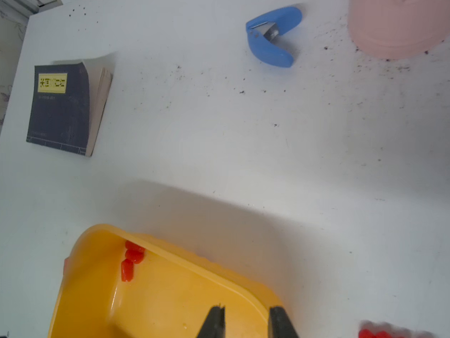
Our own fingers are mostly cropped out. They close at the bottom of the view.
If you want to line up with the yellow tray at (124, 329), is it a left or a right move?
Left.
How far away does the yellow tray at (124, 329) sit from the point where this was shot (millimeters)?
It's roughly 284 millimetres from the lens.
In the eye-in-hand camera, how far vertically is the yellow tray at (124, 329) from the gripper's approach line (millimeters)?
Nudge it 183 millimetres down.
